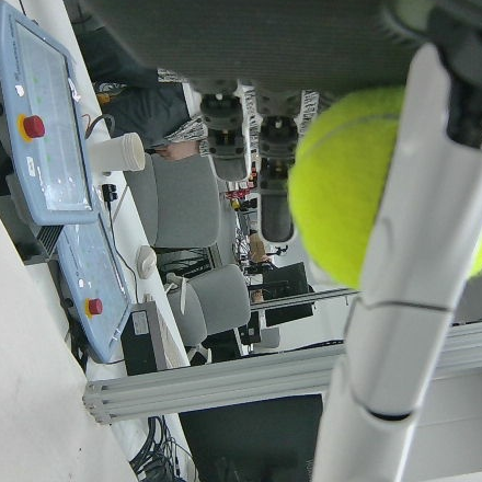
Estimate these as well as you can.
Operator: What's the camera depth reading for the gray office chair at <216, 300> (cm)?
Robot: Roughly 258.5 centimetres.
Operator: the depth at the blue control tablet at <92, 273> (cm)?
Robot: The depth is 93.9 centimetres.
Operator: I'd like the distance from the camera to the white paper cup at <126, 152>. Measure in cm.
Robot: Looks like 102.6 centimetres.
